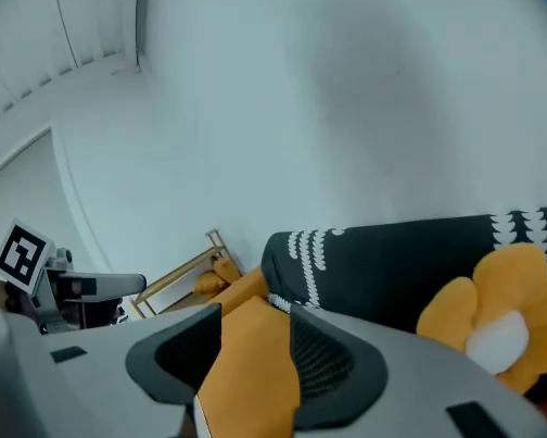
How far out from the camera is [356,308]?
42.1 centimetres

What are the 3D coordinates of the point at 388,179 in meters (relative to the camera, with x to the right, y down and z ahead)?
(0.252, -0.087, 0.325)

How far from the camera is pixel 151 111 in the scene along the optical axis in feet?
3.528

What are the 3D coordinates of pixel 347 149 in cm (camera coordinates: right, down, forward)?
(17.8, -16.5, 36.5)

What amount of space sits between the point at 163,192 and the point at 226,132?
0.762 m

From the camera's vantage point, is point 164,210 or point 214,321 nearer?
point 214,321

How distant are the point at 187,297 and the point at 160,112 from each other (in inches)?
61.50

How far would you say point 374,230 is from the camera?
14.73 inches

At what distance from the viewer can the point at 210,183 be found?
41.30 inches

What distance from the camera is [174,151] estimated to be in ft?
3.814

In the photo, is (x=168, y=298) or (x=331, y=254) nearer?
(x=331, y=254)

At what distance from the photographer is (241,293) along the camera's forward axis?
0.662 meters

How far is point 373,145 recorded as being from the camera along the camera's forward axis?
1.036ft

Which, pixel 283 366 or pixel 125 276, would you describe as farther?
pixel 283 366

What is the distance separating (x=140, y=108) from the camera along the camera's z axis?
102.1 centimetres

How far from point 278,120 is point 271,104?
0.052 m

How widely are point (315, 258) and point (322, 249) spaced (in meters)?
0.047

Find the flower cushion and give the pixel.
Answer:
[506,308]
